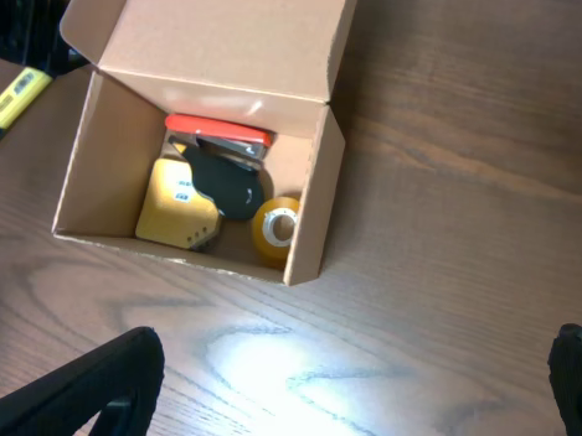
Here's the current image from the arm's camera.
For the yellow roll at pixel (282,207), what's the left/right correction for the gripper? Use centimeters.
left: 6.4
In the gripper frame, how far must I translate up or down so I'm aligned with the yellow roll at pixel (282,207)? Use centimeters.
down: 7.8
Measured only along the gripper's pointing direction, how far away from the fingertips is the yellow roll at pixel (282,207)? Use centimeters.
26.3
